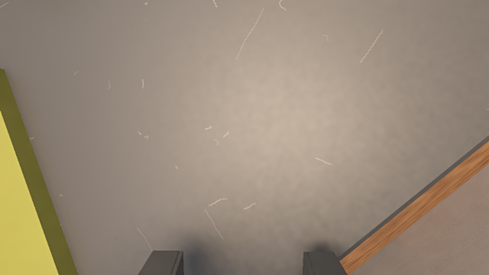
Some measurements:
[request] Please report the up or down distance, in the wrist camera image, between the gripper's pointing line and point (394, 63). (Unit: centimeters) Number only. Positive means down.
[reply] -6.8
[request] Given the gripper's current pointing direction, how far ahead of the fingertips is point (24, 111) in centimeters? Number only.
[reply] 4.5
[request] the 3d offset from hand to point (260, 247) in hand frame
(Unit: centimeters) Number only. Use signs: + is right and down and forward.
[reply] [0.7, -0.1, 1.5]
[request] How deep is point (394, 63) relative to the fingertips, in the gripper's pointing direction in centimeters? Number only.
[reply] 2.1
